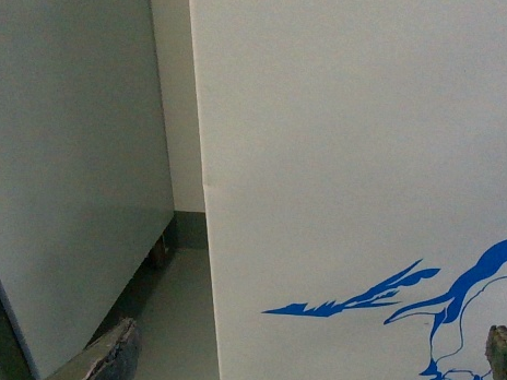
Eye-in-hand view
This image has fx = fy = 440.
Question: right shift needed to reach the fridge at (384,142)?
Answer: yes

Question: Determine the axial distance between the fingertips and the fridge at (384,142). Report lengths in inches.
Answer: 6.3

